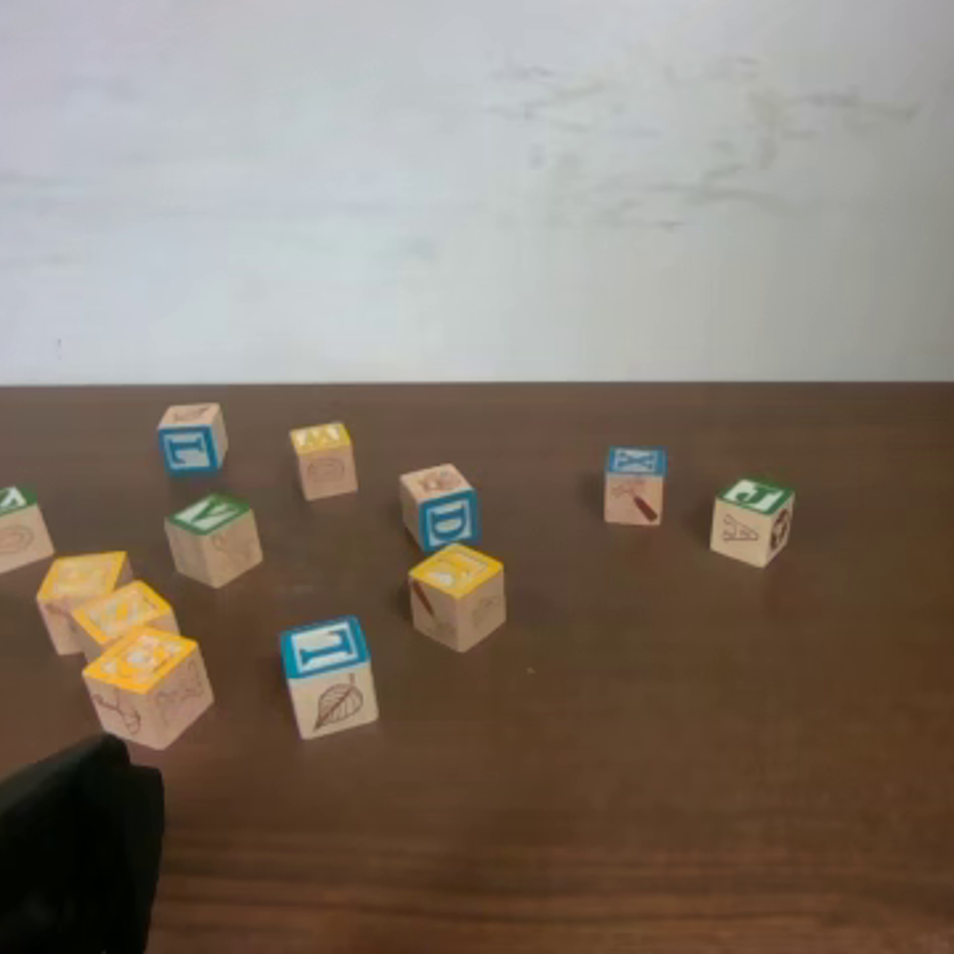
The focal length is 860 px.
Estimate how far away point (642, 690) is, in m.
0.350
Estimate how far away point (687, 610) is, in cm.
39.5
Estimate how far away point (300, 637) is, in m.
0.331
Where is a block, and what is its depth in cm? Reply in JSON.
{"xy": [329, 663], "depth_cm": 32.2}
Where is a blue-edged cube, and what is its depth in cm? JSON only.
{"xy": [441, 502], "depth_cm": 42.9}
